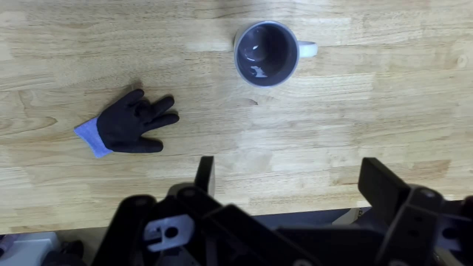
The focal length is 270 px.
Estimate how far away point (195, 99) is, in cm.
49.9
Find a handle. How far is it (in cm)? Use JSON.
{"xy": [308, 46], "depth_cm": 36.9}
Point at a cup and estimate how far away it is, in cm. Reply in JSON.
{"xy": [268, 49], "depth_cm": 45.6}
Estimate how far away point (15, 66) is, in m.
0.45
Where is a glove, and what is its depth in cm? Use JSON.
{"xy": [112, 132], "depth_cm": 49.8}
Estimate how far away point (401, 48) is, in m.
0.48
